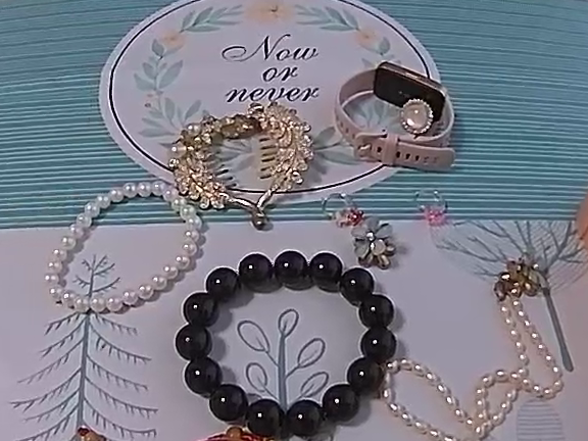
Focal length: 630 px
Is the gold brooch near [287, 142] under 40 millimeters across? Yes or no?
no
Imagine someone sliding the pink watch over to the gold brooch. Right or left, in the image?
left
